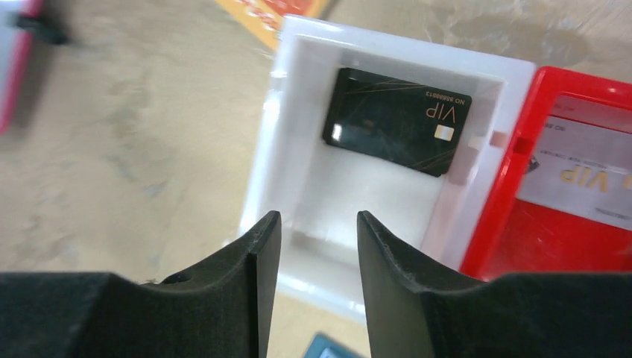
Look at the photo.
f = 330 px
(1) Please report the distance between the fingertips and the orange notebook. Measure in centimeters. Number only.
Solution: 16.6
